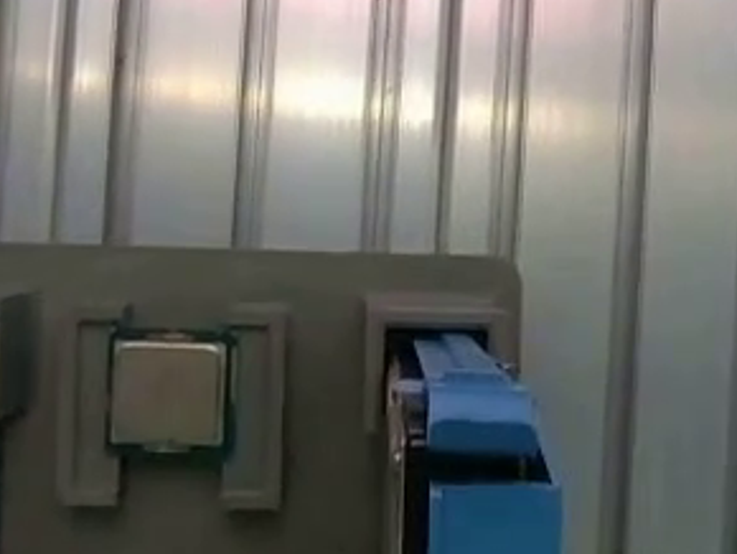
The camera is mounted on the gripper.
Is the sign of range_to(the disk) minus range_to(the small square silver processor chip seen at (x=166, y=390)) negative or positive?
negative
With a depth crop keeping only points closer than some threshold, which of the disk or the small square silver processor chip seen at (x=166, y=390) could be kept while the other is removed?
the disk
Should a gripper that must stay clear of the disk avoid moving left from the small square silver processor chip seen at (x=166, y=390), as seen by the camera?
no
Suppose I rotate this shot 90° counterclockwise to make it portrait. Will the small square silver processor chip seen at (x=166, y=390) sit higher or lower in the frame than the disk?
lower
